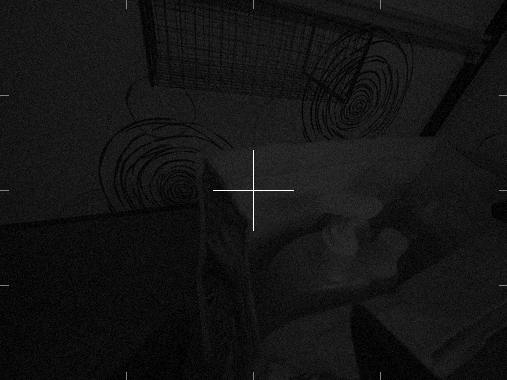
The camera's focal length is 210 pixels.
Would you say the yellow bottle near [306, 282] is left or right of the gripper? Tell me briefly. Should be right.
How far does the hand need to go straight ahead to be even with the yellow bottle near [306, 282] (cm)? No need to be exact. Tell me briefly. 8 cm forward.
